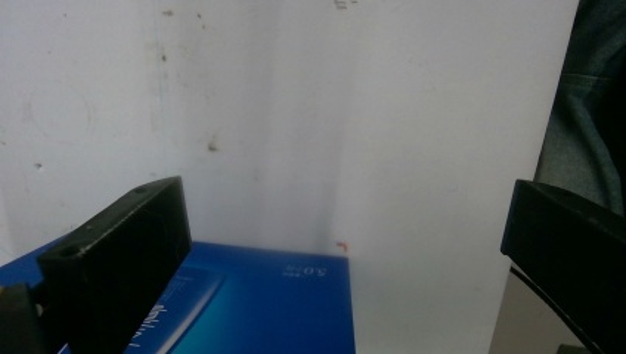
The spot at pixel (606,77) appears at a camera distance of 32.0 centimetres.
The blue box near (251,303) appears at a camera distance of 20.9 centimetres.
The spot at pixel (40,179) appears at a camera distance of 27.7 centimetres.
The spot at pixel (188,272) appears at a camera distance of 23.7 centimetres.
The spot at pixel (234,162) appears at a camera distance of 26.2 centimetres.
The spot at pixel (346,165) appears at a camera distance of 25.8 centimetres.
